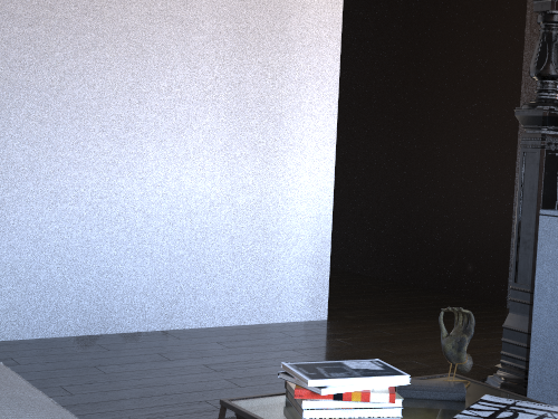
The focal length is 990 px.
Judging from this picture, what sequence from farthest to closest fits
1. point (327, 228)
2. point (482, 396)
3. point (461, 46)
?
point (461, 46) → point (327, 228) → point (482, 396)

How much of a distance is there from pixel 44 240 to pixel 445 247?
3.33 m

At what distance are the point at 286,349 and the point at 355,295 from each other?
81.3 inches

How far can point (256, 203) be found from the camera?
5752 mm

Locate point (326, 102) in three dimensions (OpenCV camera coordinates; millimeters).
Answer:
(286, -639, 5939)

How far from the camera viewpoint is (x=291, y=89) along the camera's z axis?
5813mm

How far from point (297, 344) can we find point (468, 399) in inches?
108

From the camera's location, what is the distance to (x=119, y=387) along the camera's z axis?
166 inches

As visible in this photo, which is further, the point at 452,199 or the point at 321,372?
the point at 452,199

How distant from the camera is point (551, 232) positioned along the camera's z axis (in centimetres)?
392

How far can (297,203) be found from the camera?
19.3 ft

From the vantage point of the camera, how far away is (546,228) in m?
3.95

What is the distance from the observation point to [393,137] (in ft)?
26.2

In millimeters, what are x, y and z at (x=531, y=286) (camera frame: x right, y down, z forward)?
(1109, 337, 4259)

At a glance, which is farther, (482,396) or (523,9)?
(523,9)

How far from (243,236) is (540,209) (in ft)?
6.60

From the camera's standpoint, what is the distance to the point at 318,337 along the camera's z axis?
215 inches

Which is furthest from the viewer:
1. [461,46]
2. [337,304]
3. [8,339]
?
[461,46]

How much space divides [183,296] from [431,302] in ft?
6.98

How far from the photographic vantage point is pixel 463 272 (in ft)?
23.7

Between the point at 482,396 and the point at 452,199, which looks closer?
the point at 482,396

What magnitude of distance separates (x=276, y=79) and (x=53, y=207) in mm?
1474

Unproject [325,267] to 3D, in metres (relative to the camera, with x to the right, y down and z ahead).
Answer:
(0.28, 0.35, 6.03)
